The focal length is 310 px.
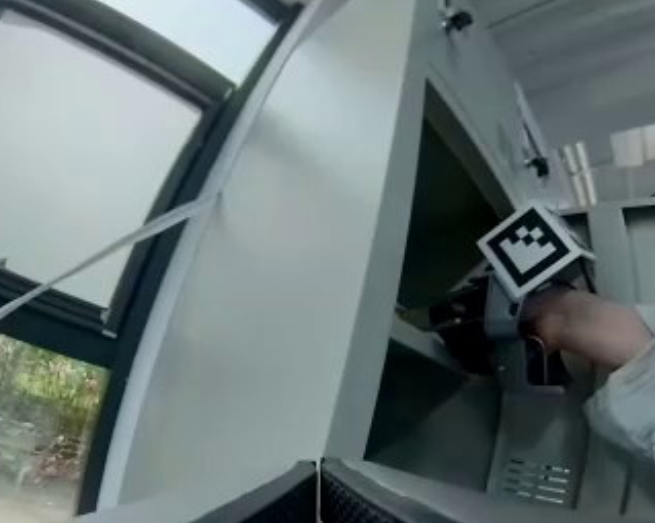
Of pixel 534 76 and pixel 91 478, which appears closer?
pixel 91 478

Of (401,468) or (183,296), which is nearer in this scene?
(401,468)

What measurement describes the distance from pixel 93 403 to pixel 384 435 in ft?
2.230

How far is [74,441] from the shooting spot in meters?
0.540

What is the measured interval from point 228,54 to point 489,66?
914 mm

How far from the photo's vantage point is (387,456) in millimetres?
390

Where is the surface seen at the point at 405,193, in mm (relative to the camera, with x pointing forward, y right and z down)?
(207, 52, -46)

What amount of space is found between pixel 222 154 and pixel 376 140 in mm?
702

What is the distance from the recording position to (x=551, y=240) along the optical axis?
0.227 meters

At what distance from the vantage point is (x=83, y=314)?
578 millimetres

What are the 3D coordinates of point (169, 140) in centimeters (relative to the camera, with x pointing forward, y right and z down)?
(84.8, -46.1, -37.3)

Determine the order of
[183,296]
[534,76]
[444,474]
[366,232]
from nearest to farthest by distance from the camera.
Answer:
[366,232] < [444,474] < [183,296] < [534,76]

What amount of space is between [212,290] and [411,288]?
32.1 cm

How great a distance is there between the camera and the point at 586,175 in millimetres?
2694

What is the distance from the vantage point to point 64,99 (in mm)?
667

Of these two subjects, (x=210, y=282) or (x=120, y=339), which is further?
(x=120, y=339)

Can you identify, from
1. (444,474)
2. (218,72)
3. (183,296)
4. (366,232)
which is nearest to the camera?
(366,232)

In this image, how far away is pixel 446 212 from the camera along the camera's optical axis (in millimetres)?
485

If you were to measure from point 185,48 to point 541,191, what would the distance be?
1098 mm

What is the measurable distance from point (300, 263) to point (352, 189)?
64 mm

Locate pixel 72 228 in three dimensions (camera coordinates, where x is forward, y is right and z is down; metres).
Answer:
(0.637, -0.624, -0.101)

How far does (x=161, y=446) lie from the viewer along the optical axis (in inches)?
11.51

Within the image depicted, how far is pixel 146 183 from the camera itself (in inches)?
30.80
